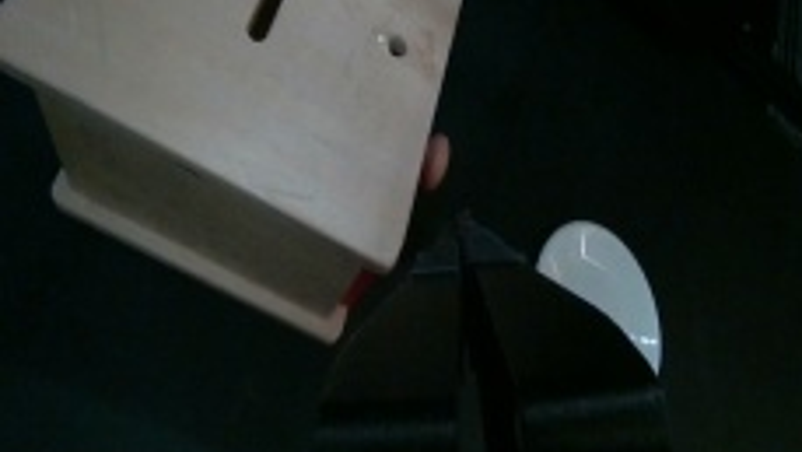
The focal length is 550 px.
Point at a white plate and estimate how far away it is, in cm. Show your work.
Position in the image: (590, 261)
Endpoints: (554, 234), (655, 319)
Apparent span = √((655 − 554)² + (319 − 234)²) = 132 px
Real span ≈ 8.2 cm
Distance = focal length × real span ÷ apparent span = 550 × 8.2 ÷ 132 = 34.2 cm
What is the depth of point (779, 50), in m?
0.55
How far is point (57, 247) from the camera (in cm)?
24.8
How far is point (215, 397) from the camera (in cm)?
25.5
